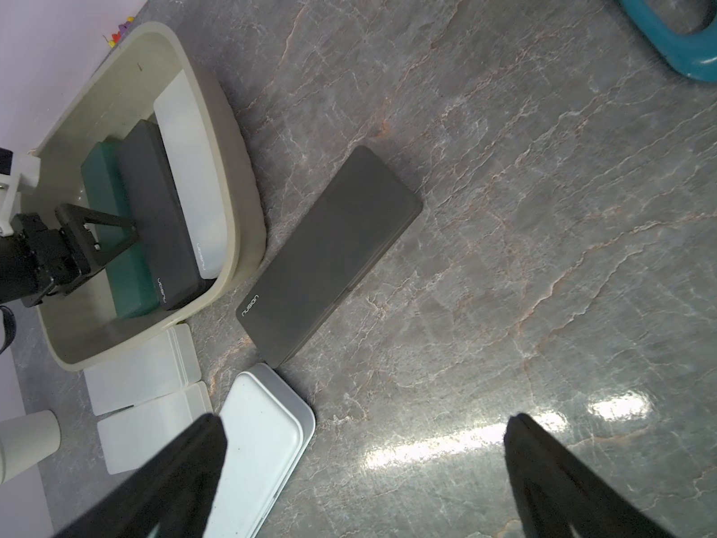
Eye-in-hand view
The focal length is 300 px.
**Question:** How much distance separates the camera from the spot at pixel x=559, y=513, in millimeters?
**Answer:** approx. 75 millimeters

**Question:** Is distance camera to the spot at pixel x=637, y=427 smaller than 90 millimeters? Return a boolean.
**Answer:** false

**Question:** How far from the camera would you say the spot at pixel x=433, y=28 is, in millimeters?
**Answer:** approx. 232 millimeters

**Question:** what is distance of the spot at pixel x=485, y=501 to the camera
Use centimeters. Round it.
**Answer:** approx. 23 centimeters

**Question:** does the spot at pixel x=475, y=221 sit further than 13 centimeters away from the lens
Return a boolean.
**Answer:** true

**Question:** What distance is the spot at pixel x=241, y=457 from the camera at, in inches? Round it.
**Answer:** approx. 11 inches

